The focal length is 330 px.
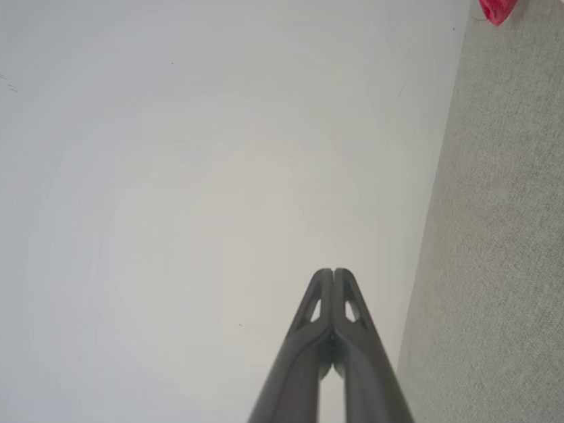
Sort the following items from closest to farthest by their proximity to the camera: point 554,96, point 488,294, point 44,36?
point 554,96
point 488,294
point 44,36

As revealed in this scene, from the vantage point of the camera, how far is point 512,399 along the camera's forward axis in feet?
0.621

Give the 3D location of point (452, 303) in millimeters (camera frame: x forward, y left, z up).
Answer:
(285, -155, -84)

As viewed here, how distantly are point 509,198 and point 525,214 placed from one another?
1.9cm

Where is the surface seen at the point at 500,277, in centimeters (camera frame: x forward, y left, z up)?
(20.6, -14.7, -4.4)

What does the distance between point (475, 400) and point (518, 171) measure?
180 millimetres

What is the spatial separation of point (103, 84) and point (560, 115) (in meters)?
0.507

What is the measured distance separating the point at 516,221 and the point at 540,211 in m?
0.023

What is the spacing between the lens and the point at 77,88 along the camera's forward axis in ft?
1.567

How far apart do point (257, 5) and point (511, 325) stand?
0.454 metres

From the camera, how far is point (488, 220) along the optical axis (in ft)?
0.734

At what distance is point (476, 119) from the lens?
0.249 m

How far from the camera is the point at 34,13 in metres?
0.445

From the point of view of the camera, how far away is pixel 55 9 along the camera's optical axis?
1.453 feet

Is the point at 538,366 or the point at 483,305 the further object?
the point at 483,305

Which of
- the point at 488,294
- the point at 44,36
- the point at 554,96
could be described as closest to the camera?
the point at 554,96

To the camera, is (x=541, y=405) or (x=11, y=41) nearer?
(x=541, y=405)

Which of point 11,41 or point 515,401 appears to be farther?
point 11,41

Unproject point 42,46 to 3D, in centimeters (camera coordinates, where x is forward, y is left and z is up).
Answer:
(46.0, 30.0, 20.8)

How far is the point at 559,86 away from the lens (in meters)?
0.156

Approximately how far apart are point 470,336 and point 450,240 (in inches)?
3.46

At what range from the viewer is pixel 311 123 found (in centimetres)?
48.8

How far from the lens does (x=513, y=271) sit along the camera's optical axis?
7.57 inches
